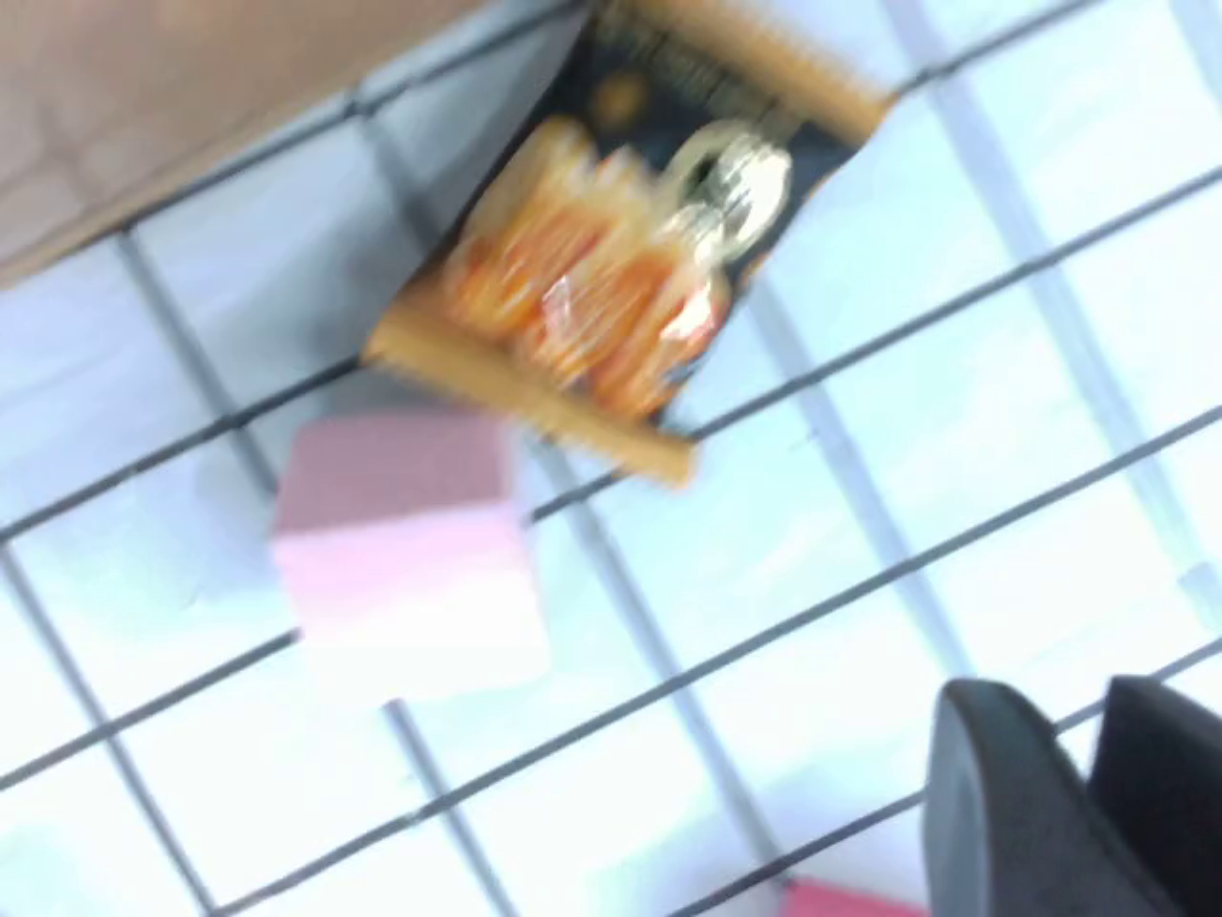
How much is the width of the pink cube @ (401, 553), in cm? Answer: 3.7 cm
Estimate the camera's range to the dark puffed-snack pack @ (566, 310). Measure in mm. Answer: 191 mm
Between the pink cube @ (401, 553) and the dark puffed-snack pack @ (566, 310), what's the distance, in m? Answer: 0.049 m
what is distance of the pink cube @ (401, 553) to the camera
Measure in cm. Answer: 17.7 cm
